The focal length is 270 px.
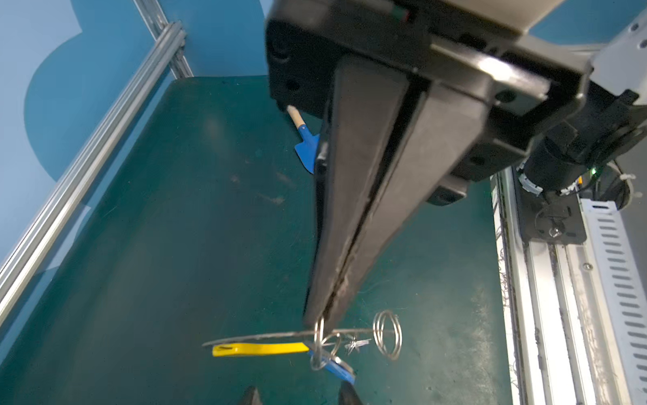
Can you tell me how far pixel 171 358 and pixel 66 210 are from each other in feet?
1.00

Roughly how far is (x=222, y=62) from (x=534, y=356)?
2.505 ft

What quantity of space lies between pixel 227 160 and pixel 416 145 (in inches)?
19.13

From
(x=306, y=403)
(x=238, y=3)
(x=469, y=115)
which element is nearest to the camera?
(x=469, y=115)

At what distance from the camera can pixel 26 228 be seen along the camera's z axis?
393 mm

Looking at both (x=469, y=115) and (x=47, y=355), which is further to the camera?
(x=47, y=355)

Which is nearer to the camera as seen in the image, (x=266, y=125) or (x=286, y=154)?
(x=286, y=154)

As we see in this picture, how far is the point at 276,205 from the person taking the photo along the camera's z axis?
0.45 m

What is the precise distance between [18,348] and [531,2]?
2.117 ft

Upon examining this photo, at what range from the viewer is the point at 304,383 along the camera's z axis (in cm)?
31.6

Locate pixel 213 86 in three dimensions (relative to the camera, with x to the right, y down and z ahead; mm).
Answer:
(-260, -249, 641)

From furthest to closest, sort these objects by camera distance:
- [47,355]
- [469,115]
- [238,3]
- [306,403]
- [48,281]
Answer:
1. [238,3]
2. [48,281]
3. [47,355]
4. [306,403]
5. [469,115]

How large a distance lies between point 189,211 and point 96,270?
178 millimetres

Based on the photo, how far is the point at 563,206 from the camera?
40.0 cm

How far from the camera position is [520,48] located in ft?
0.29

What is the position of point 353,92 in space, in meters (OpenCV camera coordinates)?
(0.008, -0.030, 0.085)

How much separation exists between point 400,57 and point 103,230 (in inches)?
22.41

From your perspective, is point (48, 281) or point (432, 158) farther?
point (48, 281)

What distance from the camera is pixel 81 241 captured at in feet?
1.47

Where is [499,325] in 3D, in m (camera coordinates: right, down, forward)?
(0.212, 0.141, 0.341)

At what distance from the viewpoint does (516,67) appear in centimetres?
9.0

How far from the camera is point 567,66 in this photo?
0.09 meters

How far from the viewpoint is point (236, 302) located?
0.37 m
